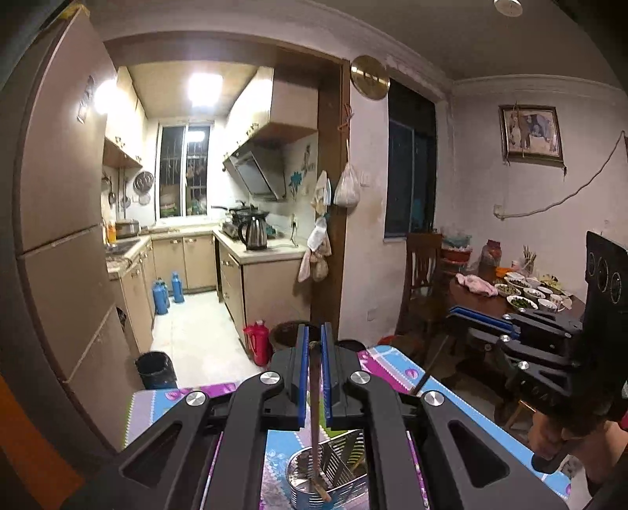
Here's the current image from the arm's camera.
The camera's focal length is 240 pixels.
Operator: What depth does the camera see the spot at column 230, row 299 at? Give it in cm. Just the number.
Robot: 212.9
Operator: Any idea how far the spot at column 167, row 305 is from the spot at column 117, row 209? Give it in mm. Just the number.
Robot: 1394
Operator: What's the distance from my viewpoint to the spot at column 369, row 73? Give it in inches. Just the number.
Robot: 48.6
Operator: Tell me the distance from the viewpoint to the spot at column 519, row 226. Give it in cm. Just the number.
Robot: 148.3
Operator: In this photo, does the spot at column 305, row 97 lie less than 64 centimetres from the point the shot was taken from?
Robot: No.
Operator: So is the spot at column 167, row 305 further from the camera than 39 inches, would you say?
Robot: Yes.
